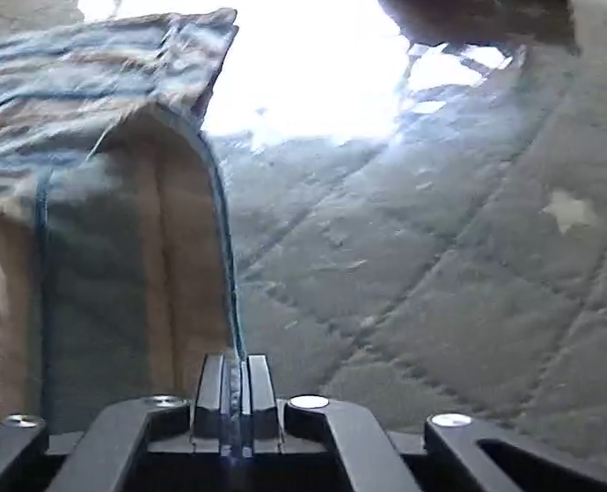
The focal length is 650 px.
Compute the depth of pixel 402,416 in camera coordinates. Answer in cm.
17.4 centimeters

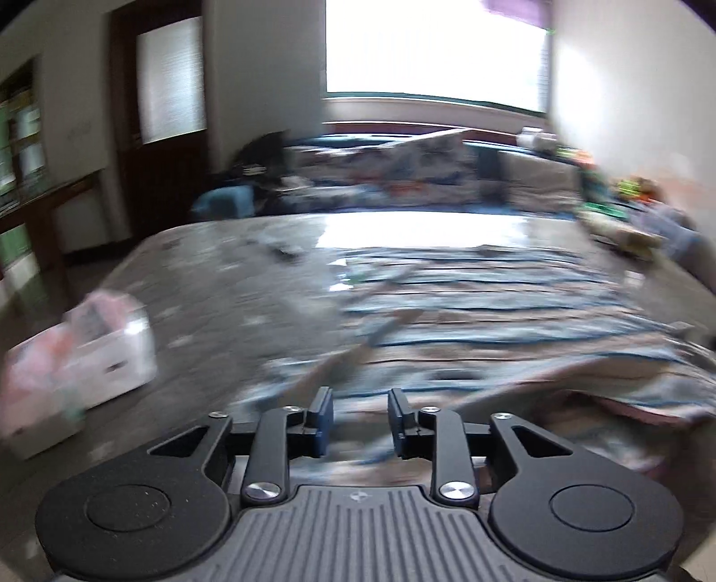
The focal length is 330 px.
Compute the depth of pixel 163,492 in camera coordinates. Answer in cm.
5.1 centimeters

